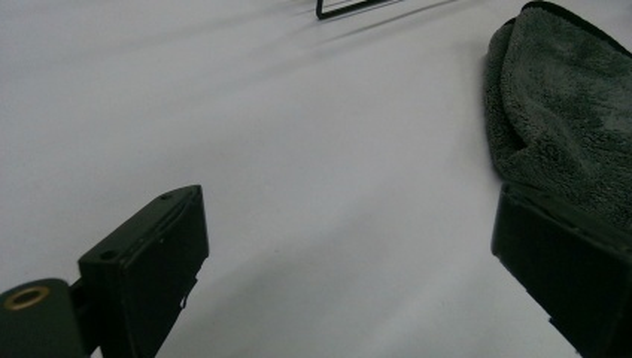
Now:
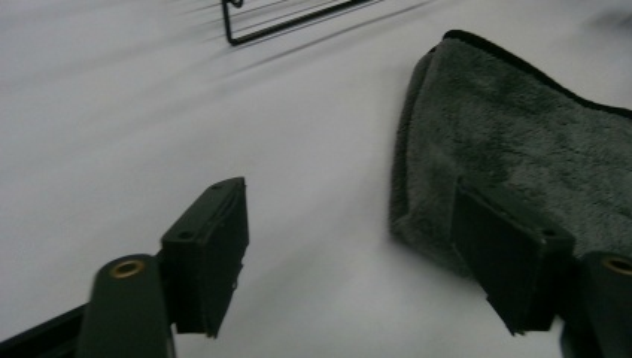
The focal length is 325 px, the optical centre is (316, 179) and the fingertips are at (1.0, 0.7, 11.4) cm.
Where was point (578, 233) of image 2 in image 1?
out of view
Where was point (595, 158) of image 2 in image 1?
out of view
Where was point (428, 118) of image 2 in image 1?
[518, 76]
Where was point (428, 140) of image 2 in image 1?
[523, 93]
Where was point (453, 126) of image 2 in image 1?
[541, 84]
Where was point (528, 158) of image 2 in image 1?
[615, 110]
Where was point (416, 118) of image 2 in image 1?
[507, 76]
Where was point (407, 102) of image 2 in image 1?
[491, 66]
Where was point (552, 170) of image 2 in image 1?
out of view
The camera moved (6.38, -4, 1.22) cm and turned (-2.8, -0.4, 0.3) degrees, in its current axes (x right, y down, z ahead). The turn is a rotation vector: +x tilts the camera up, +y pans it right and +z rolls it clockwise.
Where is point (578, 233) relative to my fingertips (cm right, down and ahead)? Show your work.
Match in image 1: out of view, so can't triangulate
Estimated depth: about 15.5 cm
Right of the camera = (x - centre x) * depth / focal length = (578 - 316) * 15.5 / 325 = 12.5 cm
Down from the camera = (y - centre y) * depth / focal length = (233 - 179) * 15.5 / 325 = 2.6 cm
From the fingertips = (right, down, depth) - fingertips = (12.5, 2.6, 15.5) - (1.0, 0.7, 11.4) = (11.5, 1.9, 4.1) cm
Between the fingers? no
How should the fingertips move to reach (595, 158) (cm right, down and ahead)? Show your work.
Match in image 1: out of view, so can't triangulate
Estimated depth: about 18.5 cm
Right of the camera: about 16.1 cm
Down from the camera: about -1.2 cm
From the fingertips = (right, down, depth) - fingertips = (16.1, -1.2, 18.5) - (1.0, 0.7, 11.4) = (15.1, -1.9, 7.1) cm
Between the fingers? no
